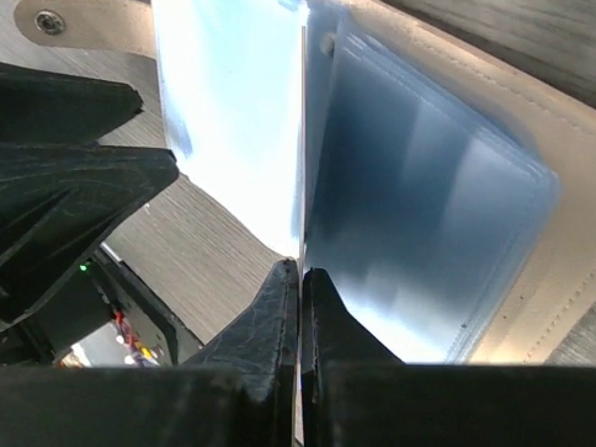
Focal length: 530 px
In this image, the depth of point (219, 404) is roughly 4 centimetres.
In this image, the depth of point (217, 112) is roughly 17 centimetres.
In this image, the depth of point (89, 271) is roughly 42 centimetres.
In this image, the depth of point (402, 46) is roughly 11 centimetres.
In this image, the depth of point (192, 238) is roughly 27 centimetres.
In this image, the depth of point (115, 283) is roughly 41 centimetres.
